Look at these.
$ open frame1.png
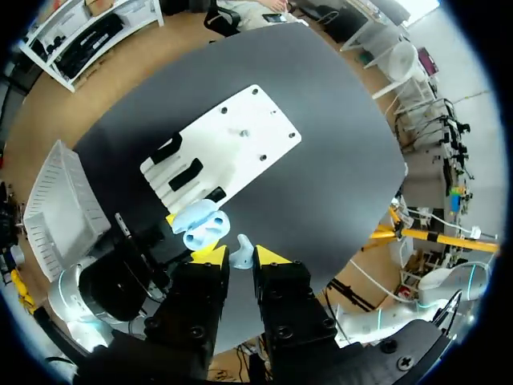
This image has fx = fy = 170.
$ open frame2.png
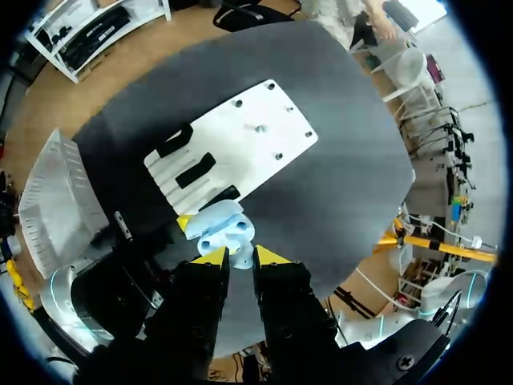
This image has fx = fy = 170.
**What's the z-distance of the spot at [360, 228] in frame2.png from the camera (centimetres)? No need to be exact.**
~34 cm

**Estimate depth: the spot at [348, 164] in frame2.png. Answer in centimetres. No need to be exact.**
~33 cm

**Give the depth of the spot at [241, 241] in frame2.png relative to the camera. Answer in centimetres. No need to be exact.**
~12 cm

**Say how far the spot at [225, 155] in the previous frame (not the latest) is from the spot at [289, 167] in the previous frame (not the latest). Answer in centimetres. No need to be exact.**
~13 cm

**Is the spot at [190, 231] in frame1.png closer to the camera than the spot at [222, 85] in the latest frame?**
Yes

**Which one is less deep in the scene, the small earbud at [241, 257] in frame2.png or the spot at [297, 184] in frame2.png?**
The small earbud at [241, 257] in frame2.png

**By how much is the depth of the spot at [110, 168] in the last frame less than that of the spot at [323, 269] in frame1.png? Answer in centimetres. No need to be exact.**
10 cm

